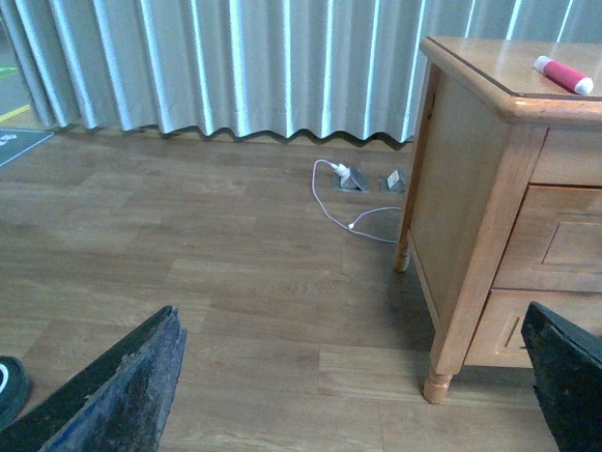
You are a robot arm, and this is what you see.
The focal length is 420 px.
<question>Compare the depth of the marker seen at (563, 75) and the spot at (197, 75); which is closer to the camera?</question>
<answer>That would be the marker seen at (563, 75).</answer>
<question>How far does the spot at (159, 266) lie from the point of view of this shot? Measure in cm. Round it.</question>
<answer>101cm, roughly.</answer>
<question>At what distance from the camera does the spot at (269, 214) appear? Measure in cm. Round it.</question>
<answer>123cm.</answer>
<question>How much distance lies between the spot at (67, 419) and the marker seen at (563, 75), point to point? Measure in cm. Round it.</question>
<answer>Just about 51cm.</answer>
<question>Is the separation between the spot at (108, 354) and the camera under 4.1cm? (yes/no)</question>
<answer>No</answer>
